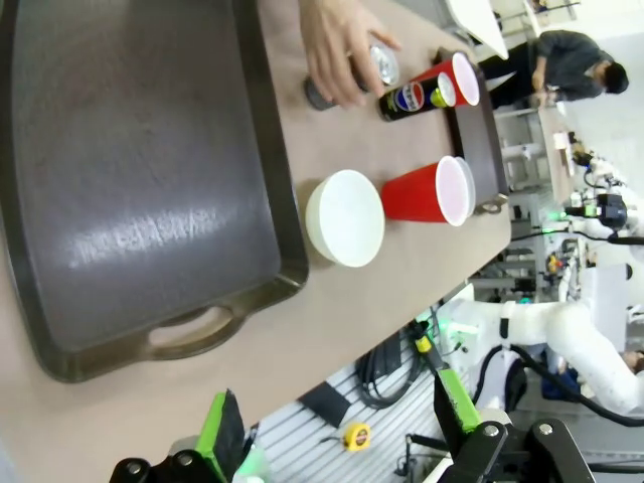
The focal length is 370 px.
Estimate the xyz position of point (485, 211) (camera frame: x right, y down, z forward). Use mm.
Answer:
(383, -83, 794)

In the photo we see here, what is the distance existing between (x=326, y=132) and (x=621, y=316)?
2.77 meters

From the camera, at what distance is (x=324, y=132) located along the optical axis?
1.510 ft

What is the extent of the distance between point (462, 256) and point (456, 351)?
0.35 metres

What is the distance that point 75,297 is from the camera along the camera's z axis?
0.25m

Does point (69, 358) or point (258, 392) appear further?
point (258, 392)

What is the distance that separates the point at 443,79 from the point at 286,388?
0.46 metres

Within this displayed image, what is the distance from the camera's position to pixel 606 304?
6.863 feet

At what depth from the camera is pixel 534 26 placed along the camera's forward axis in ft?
8.95

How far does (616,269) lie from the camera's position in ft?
7.01

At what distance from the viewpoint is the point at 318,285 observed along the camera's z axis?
0.44 m

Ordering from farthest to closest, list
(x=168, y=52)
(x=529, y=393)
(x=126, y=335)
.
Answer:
1. (x=529, y=393)
2. (x=168, y=52)
3. (x=126, y=335)

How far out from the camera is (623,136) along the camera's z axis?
2.95 meters

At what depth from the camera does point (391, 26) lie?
1.955ft

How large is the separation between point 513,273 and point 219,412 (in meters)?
2.83

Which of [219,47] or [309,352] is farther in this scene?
[309,352]

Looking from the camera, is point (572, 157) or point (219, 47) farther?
point (572, 157)

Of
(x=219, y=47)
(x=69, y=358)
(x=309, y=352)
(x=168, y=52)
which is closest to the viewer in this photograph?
(x=69, y=358)

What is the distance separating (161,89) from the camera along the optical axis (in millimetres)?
302

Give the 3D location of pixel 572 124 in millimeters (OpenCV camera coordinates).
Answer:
(2844, -1395, 3293)

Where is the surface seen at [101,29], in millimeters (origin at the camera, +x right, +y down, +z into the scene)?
(-206, -203, 252)

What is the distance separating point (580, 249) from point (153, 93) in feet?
10.76

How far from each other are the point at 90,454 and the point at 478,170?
3.058 ft
